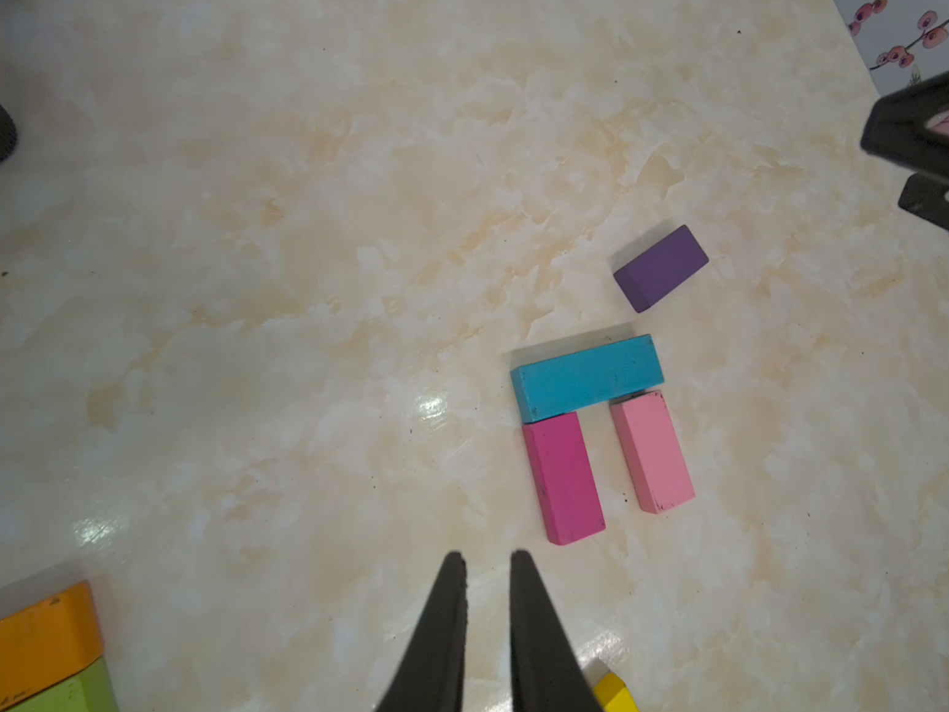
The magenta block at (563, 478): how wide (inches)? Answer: 1.2
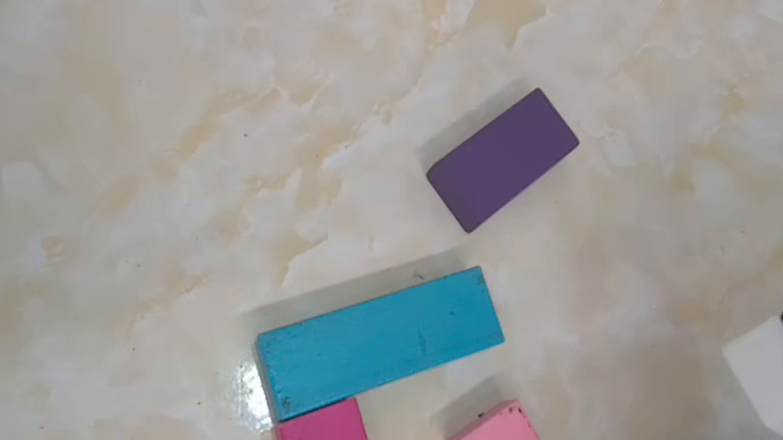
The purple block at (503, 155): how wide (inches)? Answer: 1.2
